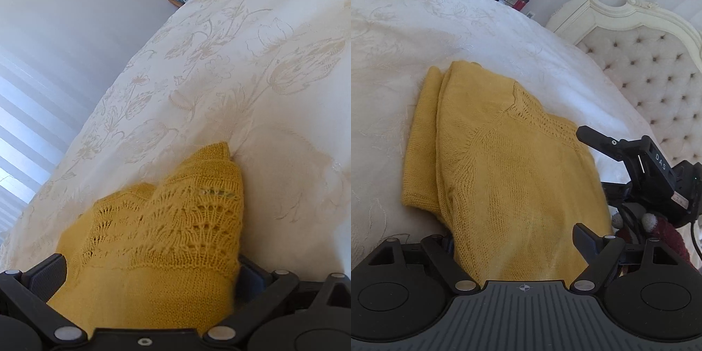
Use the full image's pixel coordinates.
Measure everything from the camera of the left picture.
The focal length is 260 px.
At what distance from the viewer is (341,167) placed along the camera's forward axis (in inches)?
4.04

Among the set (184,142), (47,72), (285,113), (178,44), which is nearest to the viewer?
(285,113)

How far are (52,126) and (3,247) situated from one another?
79.7 centimetres

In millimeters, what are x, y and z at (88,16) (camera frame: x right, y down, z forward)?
(-429, -849, 1137)

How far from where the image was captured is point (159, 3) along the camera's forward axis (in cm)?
126.6

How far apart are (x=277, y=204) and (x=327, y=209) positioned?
0.03 metres

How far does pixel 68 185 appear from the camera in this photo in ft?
1.41

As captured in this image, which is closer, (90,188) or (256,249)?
(256,249)

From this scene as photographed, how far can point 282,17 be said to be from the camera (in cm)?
20.8

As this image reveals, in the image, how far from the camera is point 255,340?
52mm

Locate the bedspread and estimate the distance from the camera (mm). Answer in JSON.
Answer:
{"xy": [318, 108], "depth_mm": 127}

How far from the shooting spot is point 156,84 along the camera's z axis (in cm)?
37.5

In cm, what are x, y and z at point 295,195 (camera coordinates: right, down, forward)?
(5.7, 0.8, 11.4)

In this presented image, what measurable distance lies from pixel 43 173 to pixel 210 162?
1281 millimetres

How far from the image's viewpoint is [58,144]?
121.9cm

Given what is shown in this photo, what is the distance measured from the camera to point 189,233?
114 millimetres

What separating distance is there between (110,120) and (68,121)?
88.5 cm

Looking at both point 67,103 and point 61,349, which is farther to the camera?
point 67,103
